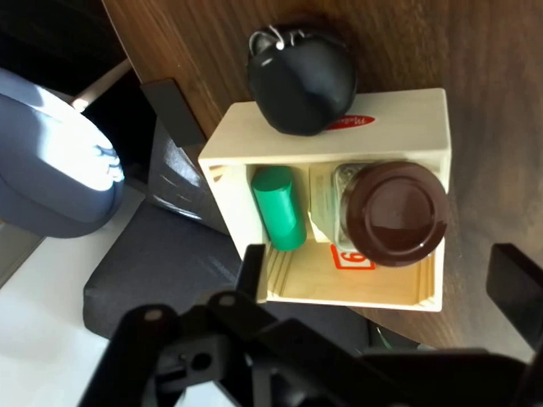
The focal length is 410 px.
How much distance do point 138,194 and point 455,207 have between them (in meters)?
1.518

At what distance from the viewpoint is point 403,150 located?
0.632 ft

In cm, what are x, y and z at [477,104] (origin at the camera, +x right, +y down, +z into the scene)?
(11.9, -5.7, 23.2)

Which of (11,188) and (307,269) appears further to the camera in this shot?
(11,188)

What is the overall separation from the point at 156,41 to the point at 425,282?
0.232 metres

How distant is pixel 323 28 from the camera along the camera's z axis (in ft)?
0.673

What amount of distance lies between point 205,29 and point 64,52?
1.573 metres

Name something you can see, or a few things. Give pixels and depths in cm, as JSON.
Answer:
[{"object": "green cylinder", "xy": [280, 212], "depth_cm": 28.9}]

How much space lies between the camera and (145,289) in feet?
4.217

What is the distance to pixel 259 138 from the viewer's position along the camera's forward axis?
22.9 cm

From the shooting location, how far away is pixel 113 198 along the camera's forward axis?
4.907ft

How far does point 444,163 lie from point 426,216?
3.9 cm

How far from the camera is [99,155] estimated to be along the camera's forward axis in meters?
1.357

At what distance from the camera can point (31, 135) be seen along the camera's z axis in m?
1.344

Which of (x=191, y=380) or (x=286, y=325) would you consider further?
(x=191, y=380)

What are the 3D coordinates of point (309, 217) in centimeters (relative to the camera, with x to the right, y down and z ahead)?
(2.9, 1.0, 31.1)

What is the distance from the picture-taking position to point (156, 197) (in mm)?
1407

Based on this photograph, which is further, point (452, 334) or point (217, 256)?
point (217, 256)
